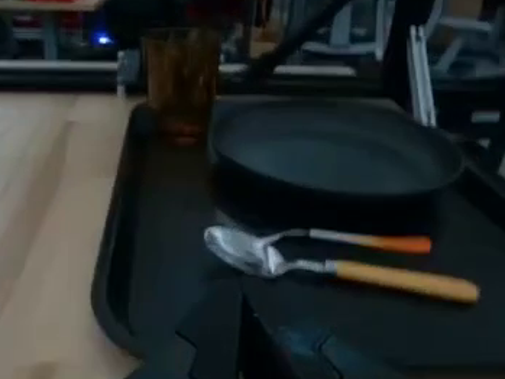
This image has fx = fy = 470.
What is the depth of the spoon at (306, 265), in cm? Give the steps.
Physical size ≈ 19.0 cm
Endpoints: (206, 243), (473, 302)
Size in pixels = √((473 - 206)² + (302 - 243)²) = 273 px
Distance = focal length · physical size / size in pixels = 470 · 19.0 / 273 = 32.7 cm
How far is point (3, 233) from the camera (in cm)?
37.7
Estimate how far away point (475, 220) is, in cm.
41.6
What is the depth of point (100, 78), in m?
0.716
